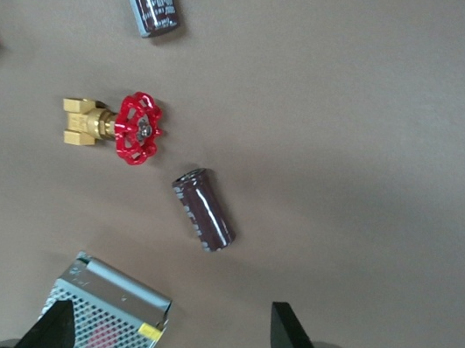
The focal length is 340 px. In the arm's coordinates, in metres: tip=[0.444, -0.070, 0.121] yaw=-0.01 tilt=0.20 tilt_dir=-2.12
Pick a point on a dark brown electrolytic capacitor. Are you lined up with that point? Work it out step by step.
Dark brown electrolytic capacitor: pixel (203, 208)
Spot straight below the gripper: (194, 234)
Gap right in the picture ≈ 0.007 m
Gap up in the picture ≈ 0.022 m
Picture right, in the arm's axes = (cos(yaw), sin(yaw)) = (cos(-0.01), sin(-0.01)) = (1.000, -0.010)
Picture up, in the arm's axes = (-sin(yaw), cos(yaw)) = (0.010, 1.000)
Move = gap right · picture right + gap up · picture up = 0.007 · (1.000, -0.010) + 0.022 · (0.010, 1.000) = (0.007, 0.022) m
Goal = tip + move = (0.444, -0.070) + (0.007, 0.022) = (0.451, -0.048) m
Length of the move = √(0.007² + 0.022²) = 0.023 m
Lined up (within 0.02 m)? 0.023 ≥ 0.02, so no
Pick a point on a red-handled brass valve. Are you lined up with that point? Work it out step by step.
Red-handled brass valve: pixel (125, 129)
Spot straight below the gripper: (194, 234)
Gap right in the picture ≈ -0.042 m
Gap up in the picture ≈ 0.086 m
Picture right, in the arm's axes = (cos(yaw), sin(yaw)) = (cos(-0.01), sin(-0.01)) = (1.000, -0.010)
Picture up, in the arm's axes = (-sin(yaw), cos(yaw)) = (0.010, 1.000)
Move = gap right · picture right + gap up · picture up = -0.042 · (1.000, -0.010) + 0.086 · (0.010, 1.000) = (-0.041, 0.086) m
Goal = tip + move = (0.444, -0.070) + (-0.041, 0.086) = (0.403, 0.016) m
Length of the move = √((-0.041)² + 0.086²) = 0.095 m
Lined up (within 0.02 m)? 0.095 ≥ 0.02, so no
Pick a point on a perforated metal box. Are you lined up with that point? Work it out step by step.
Perforated metal box: pixel (99, 321)
Spot straight below the gripper: (194, 234)
Gap right in the picture ≈ -0.082 m
Gap up in the picture ≈ -0.078 m
Picture right, in the arm's axes = (cos(yaw), sin(yaw)) = (cos(-0.01), sin(-0.01)) = (1.000, -0.010)
Picture up, in the arm's axes = (-sin(yaw), cos(yaw)) = (0.010, 1.000)
Move = gap right · picture right + gap up · picture up = -0.082 · (1.000, -0.010) + (-0.078) · (0.010, 1.000) = (-0.083, -0.077) m
Goal = tip + move = (0.444, -0.070) + (-0.083, -0.077) = (0.361, -0.147) m
Length of the move = √((-0.083)² + (-0.077)²) = 0.113 m
Lined up (within 0.02 m)? 0.113 ≥ 0.02, so no
